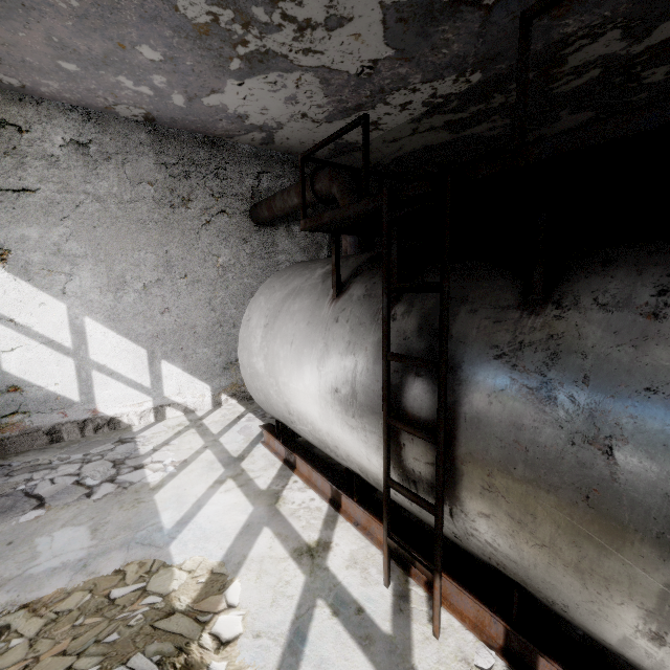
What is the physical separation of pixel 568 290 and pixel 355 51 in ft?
17.8

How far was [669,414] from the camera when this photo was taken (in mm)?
1681

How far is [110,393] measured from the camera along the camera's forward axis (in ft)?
25.1

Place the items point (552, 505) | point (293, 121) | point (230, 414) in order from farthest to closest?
1. point (230, 414)
2. point (293, 121)
3. point (552, 505)

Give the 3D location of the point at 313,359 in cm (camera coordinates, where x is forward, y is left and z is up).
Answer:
(427, 27, -31)

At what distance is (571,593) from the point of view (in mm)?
2166

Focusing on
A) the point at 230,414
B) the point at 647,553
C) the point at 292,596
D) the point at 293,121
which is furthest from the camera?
the point at 230,414

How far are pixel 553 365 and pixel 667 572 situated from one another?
44.2 inches

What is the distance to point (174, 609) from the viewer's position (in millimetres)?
3281

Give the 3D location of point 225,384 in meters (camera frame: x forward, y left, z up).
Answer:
(9.19, 3.00, -1.36)

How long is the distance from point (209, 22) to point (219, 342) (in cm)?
641

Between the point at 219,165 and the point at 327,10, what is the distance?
190 inches

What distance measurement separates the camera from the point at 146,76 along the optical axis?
5902 millimetres

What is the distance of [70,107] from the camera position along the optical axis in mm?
6719

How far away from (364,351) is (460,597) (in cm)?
257

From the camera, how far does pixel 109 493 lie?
5336 mm

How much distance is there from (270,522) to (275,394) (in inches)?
70.7

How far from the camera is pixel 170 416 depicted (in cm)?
844

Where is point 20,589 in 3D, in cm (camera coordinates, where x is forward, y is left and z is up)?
(366, 344, -279)

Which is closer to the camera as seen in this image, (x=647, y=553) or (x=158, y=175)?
(x=647, y=553)

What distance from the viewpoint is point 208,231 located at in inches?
335

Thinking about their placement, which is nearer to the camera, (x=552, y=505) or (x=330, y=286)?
(x=552, y=505)

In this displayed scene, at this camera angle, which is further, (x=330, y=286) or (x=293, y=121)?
(x=293, y=121)
